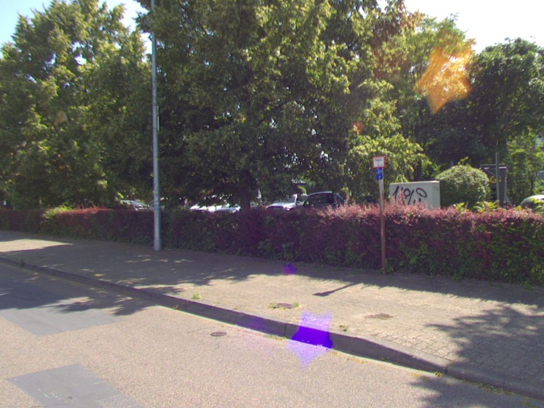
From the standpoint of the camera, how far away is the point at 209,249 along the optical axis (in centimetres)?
1210

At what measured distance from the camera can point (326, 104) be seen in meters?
11.4

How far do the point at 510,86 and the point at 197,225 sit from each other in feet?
47.5

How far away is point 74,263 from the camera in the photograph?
12.0m

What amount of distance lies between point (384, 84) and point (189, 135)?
5.18 metres

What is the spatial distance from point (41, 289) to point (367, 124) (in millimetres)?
10388

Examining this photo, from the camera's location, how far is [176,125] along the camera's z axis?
14388 millimetres

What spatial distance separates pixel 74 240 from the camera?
58.1ft

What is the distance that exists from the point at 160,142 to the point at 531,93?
14837 mm

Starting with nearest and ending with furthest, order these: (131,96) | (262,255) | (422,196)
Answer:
1. (422,196)
2. (262,255)
3. (131,96)

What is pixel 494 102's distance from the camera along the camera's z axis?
68.9ft

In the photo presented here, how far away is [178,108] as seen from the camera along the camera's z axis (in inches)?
530

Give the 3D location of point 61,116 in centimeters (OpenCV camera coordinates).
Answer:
(-1099, -449, 2664)

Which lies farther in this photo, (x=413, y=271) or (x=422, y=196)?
(x=422, y=196)

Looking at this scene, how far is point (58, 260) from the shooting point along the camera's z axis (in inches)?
503

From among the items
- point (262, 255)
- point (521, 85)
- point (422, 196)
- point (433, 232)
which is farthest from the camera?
point (521, 85)

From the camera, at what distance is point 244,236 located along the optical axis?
11.0 meters

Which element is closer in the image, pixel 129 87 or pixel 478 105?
pixel 129 87

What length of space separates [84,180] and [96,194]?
3.45 metres

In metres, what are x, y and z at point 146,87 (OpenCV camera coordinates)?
(-3.37, -3.07, 13.48)

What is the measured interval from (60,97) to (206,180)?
13.2 m

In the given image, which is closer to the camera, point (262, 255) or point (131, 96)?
point (262, 255)

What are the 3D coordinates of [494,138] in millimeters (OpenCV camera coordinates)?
(9469, -2734, 19850)
